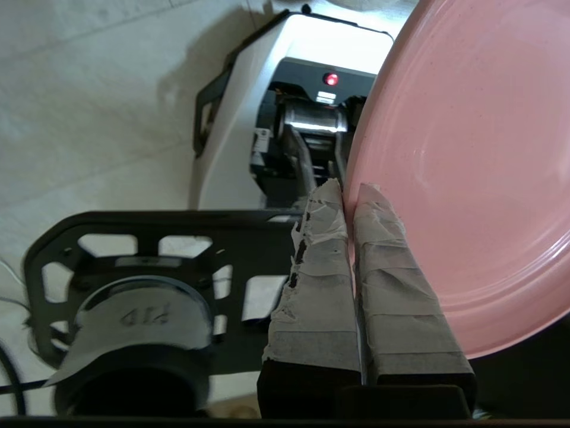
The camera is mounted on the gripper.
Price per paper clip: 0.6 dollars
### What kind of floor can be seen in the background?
A pale tiled floor.

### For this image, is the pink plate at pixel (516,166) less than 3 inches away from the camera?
No

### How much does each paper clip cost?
Each paper clip costs 0.6 dollars.

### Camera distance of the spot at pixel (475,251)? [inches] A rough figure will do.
7 inches

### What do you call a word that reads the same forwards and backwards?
A word that reads the same both ways is called a palindrome.

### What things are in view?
There are two gripper fingers wrapped in grey tape, a round pink dish, a white and black machine with a red light, a black bracket with cut-outs, and some dark cables.

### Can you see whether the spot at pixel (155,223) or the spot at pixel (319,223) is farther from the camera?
The spot at pixel (155,223)

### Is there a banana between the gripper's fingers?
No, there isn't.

